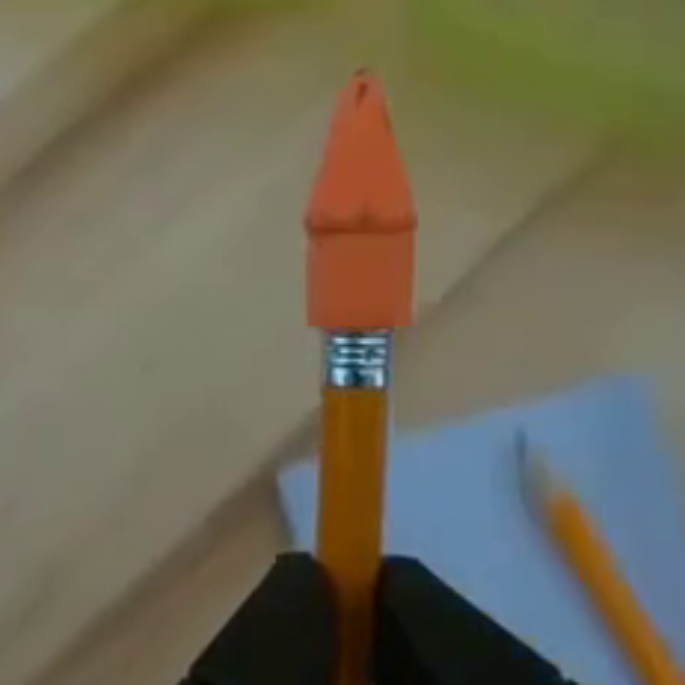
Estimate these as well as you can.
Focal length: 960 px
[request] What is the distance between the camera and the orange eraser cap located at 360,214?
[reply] about 91 mm
